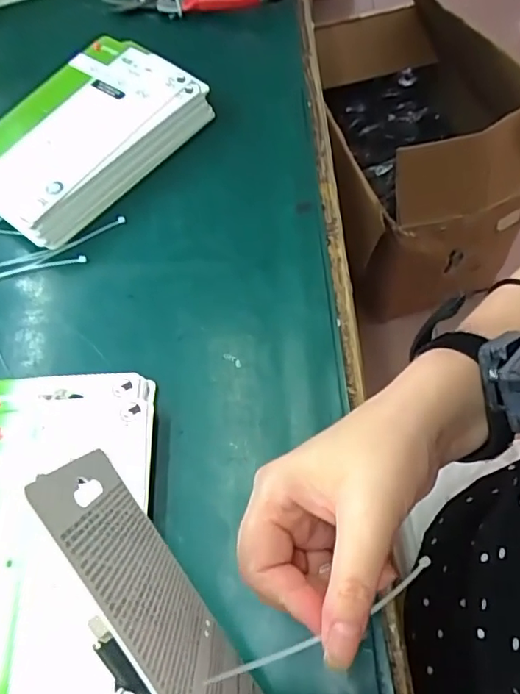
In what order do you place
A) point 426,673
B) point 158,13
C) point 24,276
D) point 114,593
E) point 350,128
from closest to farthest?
point 114,593 < point 426,673 < point 24,276 < point 158,13 < point 350,128

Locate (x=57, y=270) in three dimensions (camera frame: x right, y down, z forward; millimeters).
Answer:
(-149, -55, 430)

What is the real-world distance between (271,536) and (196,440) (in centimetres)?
13.2

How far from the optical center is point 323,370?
37.2 centimetres

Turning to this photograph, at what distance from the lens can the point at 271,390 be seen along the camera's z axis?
36.9cm

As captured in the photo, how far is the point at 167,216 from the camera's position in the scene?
1.476 feet

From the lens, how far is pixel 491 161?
94.4cm

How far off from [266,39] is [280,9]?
0.036 m

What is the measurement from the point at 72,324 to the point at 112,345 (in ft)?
0.116

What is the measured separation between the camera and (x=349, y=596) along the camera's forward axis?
0.690 ft

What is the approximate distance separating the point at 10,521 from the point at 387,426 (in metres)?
0.229

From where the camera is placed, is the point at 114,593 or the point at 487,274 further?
the point at 487,274

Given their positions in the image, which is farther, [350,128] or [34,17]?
[350,128]

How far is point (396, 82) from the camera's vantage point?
133.0 centimetres

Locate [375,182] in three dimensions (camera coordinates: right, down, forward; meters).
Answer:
(0.249, -0.349, 1.220)

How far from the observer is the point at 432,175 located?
92.5 centimetres

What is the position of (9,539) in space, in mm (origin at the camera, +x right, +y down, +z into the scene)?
(-144, 112, 326)

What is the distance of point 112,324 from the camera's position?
0.410 meters

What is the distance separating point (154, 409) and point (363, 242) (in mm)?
830

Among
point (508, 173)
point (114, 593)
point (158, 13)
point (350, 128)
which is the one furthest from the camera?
point (350, 128)

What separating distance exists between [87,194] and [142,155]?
5.5cm

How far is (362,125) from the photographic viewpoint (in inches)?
51.97

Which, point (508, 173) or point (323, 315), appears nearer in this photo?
point (323, 315)
